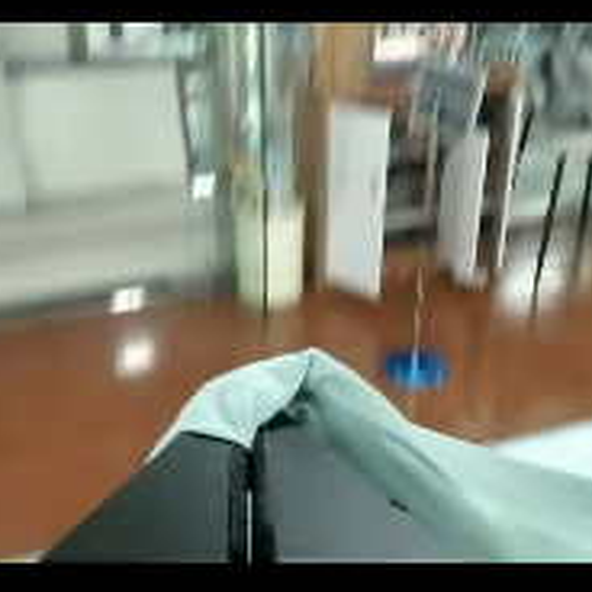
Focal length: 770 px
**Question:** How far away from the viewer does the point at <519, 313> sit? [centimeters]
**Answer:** 411.0 centimeters.

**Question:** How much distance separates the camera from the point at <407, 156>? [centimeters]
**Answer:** 419.8 centimeters.

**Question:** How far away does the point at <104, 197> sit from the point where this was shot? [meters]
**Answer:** 3.939 meters.

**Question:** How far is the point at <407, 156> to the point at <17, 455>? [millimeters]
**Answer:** 2500 millimeters.

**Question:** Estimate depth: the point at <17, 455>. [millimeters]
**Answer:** 2952 millimeters.

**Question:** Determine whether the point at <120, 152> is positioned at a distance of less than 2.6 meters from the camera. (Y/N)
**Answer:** N.

